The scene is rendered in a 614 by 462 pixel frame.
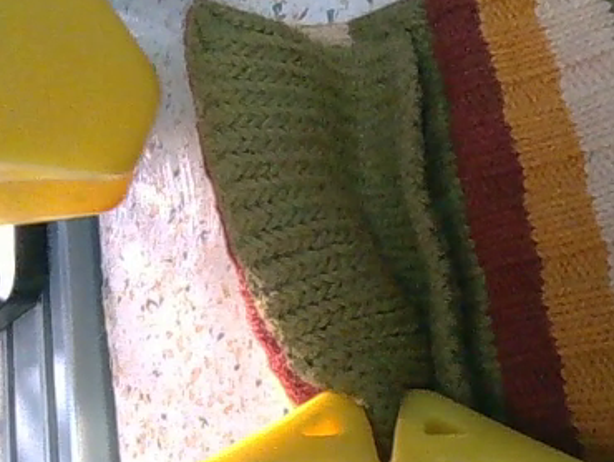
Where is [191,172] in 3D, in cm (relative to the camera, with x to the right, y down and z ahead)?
(-2.8, -1.5, 16.5)

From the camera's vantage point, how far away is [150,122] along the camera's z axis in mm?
90

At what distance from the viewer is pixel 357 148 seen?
4.15 inches

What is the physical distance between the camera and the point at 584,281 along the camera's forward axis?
0.081 meters

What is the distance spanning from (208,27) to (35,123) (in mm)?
35

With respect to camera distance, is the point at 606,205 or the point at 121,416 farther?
the point at 121,416

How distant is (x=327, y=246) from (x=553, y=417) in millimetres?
38

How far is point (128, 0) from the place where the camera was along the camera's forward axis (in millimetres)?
200

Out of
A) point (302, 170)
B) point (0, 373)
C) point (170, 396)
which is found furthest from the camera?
point (0, 373)

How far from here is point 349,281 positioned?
0.092 metres

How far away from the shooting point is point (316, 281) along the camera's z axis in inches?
3.58

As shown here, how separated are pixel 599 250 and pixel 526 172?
1.5 cm

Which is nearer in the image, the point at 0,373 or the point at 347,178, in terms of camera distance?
the point at 347,178

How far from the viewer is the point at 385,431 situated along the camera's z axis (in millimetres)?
83

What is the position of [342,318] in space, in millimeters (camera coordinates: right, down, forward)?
(5, 12, 91)

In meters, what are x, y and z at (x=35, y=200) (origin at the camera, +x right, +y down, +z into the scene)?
(-0.048, -0.006, 0.122)

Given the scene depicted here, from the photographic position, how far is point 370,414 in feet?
0.279

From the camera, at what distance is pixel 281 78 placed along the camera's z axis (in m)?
0.099

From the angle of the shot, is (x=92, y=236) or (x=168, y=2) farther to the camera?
(x=92, y=236)

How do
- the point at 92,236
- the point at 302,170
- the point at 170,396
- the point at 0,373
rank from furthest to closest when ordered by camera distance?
the point at 0,373
the point at 92,236
the point at 170,396
the point at 302,170

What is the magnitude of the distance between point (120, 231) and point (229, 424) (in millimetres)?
70

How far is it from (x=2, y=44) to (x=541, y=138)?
0.217 feet

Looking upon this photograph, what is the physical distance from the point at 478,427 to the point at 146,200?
0.405 ft
